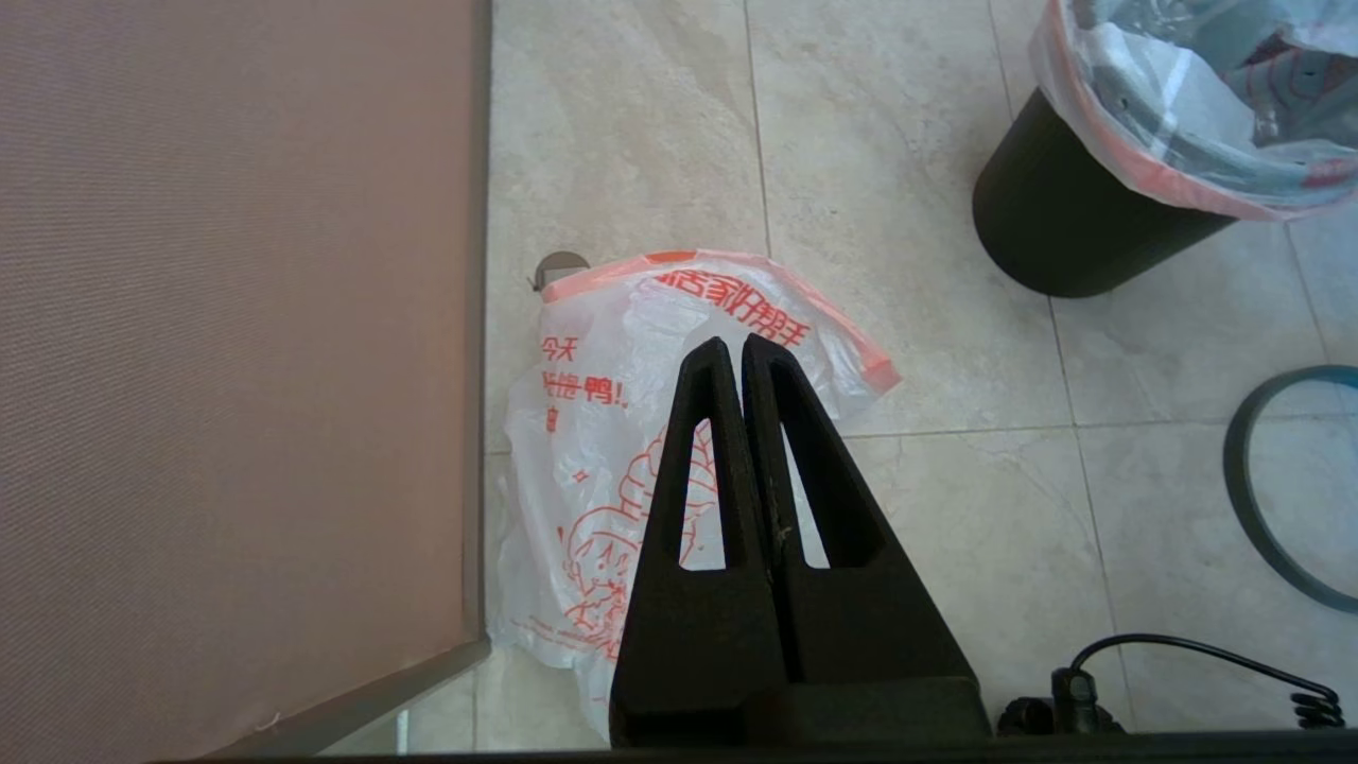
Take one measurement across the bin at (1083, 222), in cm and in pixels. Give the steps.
True size ≈ 19.0 cm
Opposite edges: (988, 160), (1151, 267)
Size in pixels = √((1151 − 988)² + (267 − 160)²) = 195 px
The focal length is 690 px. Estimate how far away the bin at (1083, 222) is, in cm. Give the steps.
Distance = focal length × true size / size in pixels = 690 × 19.0 / 195 = 67.2 cm
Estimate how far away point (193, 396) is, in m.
0.29
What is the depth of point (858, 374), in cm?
58.4
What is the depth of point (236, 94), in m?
0.33
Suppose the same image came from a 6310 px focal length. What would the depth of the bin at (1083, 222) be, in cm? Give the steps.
Distance = focal length × true size / size in pixels = 6310 × 19.0 / 195 = 614.8 cm
